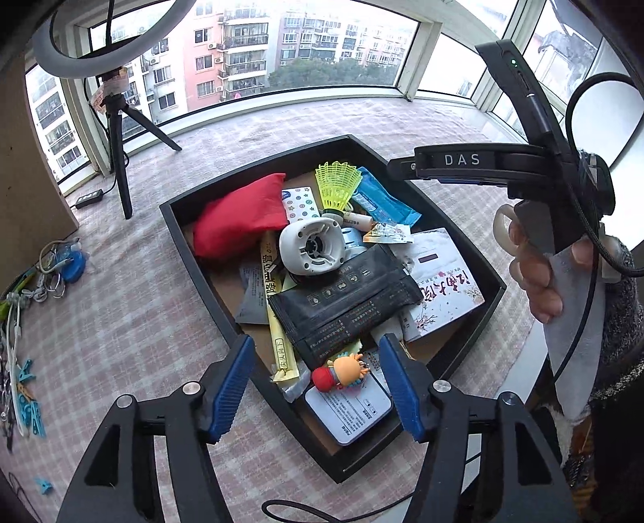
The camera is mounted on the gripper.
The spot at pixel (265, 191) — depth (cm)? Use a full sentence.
The z-distance from the camera to the spot at pixel (265, 191) is 25.8 cm.
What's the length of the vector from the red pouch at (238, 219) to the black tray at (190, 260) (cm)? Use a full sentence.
The Euclidean distance from the red pouch at (238, 219) to the black tray at (190, 260) measures 6.3 cm.
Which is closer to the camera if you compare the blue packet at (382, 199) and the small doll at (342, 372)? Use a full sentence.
Weighing the blue packet at (382, 199) against the small doll at (342, 372) for camera distance, the nearer is the small doll.
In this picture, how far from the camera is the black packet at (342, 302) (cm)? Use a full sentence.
The black packet at (342, 302) has a depth from the camera of 22.9 cm.
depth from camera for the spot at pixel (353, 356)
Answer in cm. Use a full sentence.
The spot at pixel (353, 356) appears at a camera distance of 21.1 cm.
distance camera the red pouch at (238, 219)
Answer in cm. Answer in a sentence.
The camera's distance to the red pouch at (238, 219) comes out to 23.7 cm.
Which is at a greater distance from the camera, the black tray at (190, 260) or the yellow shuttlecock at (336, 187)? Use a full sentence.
Measured from the camera, the farther of the black tray at (190, 260) and the yellow shuttlecock at (336, 187) is the yellow shuttlecock.
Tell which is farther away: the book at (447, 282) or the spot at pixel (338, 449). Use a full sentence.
Between the book at (447, 282) and the spot at pixel (338, 449), the more distant from the lens is the book at (447, 282).
